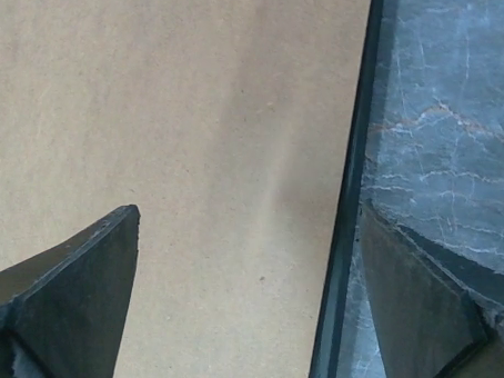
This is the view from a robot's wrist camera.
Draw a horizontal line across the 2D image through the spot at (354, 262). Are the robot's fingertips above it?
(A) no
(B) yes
(B)
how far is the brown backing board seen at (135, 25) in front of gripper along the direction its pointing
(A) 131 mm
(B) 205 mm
(A)
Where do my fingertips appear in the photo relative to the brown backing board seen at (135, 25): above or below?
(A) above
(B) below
(B)
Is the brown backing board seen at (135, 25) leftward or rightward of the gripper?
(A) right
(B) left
(B)
